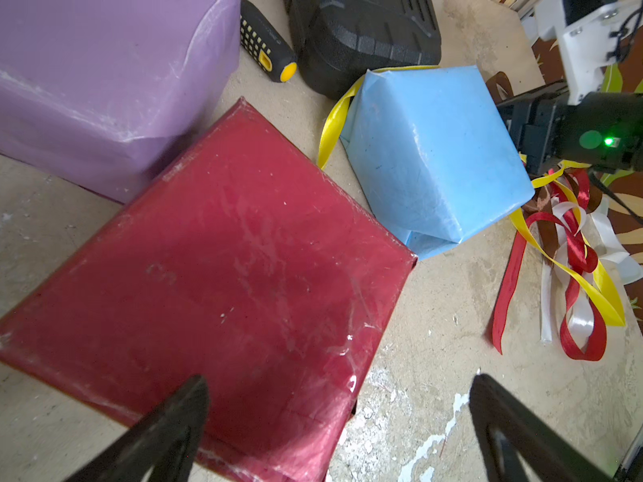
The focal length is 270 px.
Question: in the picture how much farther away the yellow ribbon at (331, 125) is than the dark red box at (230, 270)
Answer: 4.2 inches.

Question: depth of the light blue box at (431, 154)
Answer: 7.5 inches.

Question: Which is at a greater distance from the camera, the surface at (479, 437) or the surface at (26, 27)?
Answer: The surface at (26, 27).

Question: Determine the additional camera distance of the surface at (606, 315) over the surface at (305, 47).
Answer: 3.7 inches.

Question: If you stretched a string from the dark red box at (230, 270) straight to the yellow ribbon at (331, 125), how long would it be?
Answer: 6.3 inches.

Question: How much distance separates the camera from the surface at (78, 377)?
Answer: 3.9 inches.

